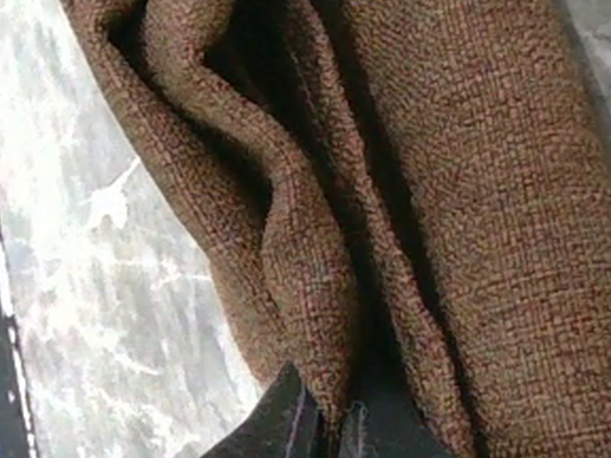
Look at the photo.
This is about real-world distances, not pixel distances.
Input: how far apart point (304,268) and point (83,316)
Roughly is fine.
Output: approximately 19 cm
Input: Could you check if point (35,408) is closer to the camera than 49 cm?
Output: yes
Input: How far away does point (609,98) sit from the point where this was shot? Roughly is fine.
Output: approximately 12 cm
